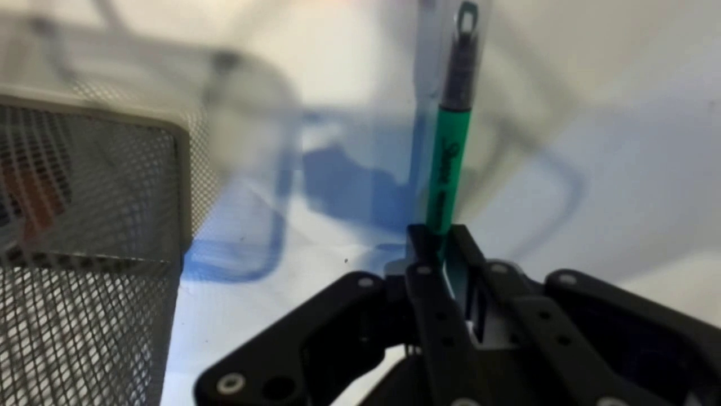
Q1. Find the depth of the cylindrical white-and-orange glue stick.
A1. I can't find the cylindrical white-and-orange glue stick in this picture.

Q2. Distance between the surface at [511, 286] and the surface at [211, 194] please
A2. 0.110 m.

Q3. Do you see a slim green pen-like stick anywhere?
A3. Yes.

Q4. What's the distance between the surface at [674, 208] and the surface at [489, 219]?
A4. 0.084 m.

